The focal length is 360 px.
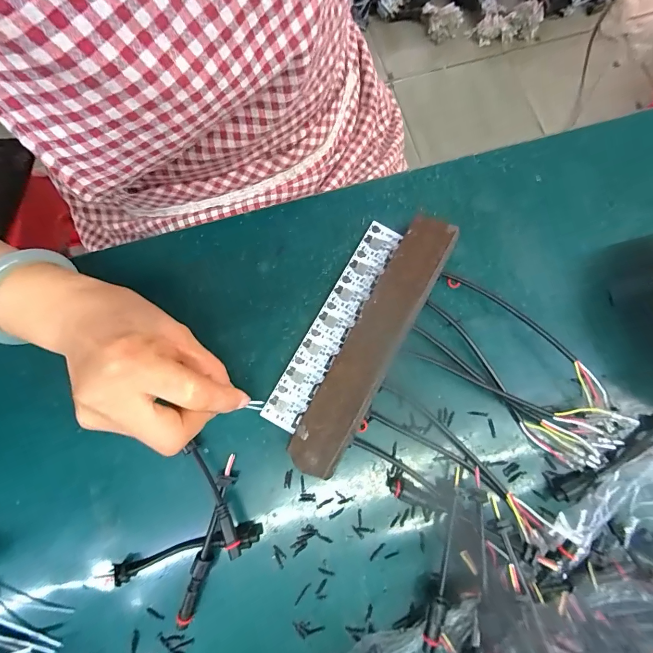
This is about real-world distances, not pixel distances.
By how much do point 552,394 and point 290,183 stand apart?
0.28 meters

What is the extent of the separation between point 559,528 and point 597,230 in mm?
230

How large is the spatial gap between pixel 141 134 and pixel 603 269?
0.33 m

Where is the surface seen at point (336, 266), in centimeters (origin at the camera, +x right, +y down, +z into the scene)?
(0.8, -4.9, 28.9)

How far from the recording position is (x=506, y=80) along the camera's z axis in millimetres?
1208

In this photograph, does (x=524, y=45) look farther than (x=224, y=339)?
Yes

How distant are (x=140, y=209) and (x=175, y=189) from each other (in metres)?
0.05

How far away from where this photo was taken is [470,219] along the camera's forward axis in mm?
298

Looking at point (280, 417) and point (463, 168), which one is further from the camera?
point (463, 168)

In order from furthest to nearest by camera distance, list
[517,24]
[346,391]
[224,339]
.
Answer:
[517,24], [224,339], [346,391]

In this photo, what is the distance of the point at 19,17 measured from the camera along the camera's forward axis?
12.6 cm

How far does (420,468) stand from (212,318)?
19.3 cm

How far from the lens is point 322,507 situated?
0.25 metres

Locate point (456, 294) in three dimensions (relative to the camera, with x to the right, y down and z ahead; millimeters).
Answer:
(103, -25, 284)

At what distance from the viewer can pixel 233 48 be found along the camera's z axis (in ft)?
0.58

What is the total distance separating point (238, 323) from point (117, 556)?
0.18 m

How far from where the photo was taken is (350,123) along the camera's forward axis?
36.6cm

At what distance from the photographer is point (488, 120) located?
1202 mm

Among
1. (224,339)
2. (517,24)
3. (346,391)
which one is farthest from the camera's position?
(517,24)

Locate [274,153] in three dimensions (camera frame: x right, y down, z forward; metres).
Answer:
(-0.046, -0.153, 0.318)

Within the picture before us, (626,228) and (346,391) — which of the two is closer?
(346,391)

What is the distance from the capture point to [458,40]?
1.20 m

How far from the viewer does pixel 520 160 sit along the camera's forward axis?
1.010ft
